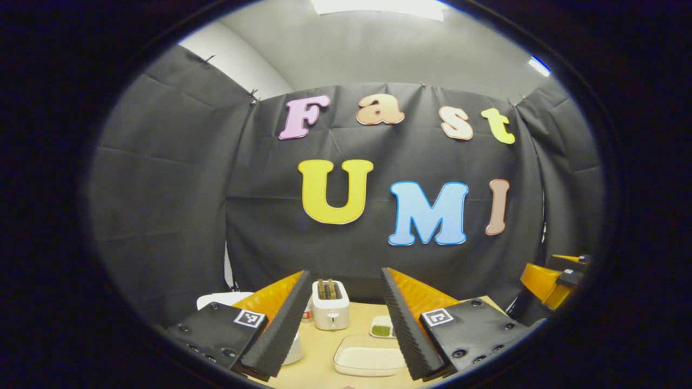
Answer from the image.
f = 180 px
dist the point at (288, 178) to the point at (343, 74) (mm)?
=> About 1776 millimeters apart.
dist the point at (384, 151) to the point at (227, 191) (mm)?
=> About 895 millimeters apart.
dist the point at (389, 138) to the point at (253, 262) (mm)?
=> About 1051 millimeters apart.
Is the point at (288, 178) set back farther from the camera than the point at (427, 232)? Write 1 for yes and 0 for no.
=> 1
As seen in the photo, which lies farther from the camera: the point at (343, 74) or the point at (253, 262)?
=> The point at (343, 74) is more distant.
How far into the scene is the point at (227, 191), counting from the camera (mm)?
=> Its depth is about 834 millimeters.
